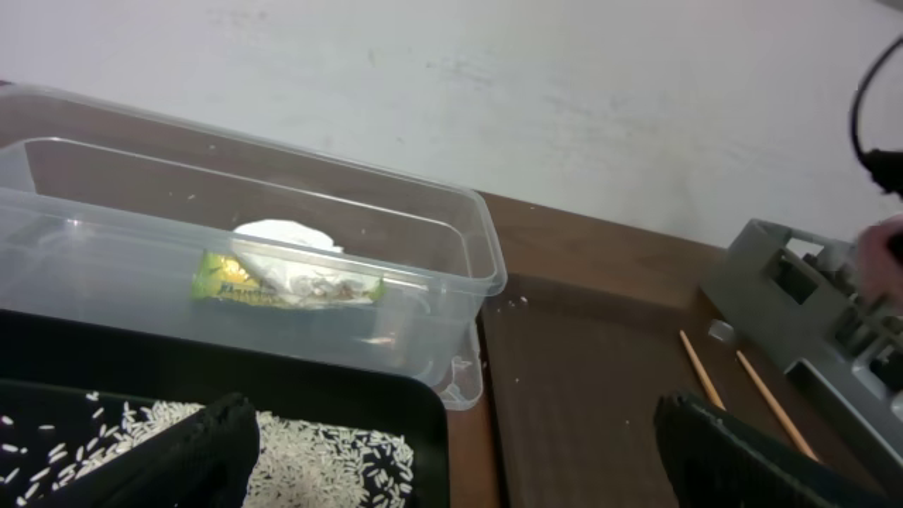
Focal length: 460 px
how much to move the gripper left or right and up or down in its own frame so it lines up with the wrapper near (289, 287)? 3.4 inches left / 2.0 inches down
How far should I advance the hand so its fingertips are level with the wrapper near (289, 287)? Around 5.5 inches
